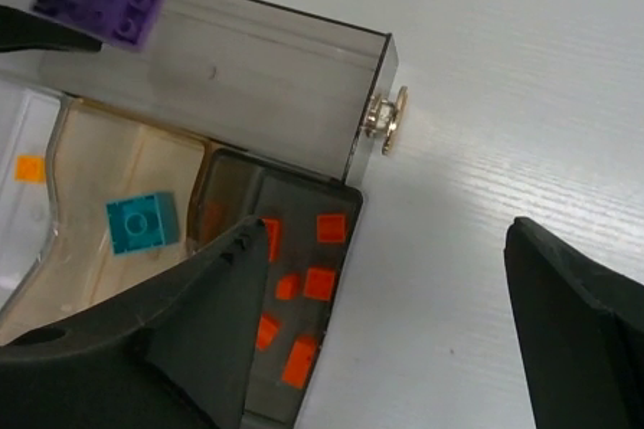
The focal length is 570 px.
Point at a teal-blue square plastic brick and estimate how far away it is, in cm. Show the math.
Position in the image: (144, 220)
Edges: (137, 196), (148, 248)
Size in pixels = √((148 - 137)² + (248 - 196)²) = 53 px
Physical size ≈ 3.1 cm
Depth = focal length × physical size / size in pixels = 570 × 3.1 / 53 = 33.3 cm
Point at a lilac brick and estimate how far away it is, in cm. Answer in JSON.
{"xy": [113, 9], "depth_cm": 27.1}
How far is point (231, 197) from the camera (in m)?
0.321
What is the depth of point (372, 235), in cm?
33.9
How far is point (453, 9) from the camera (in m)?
0.345
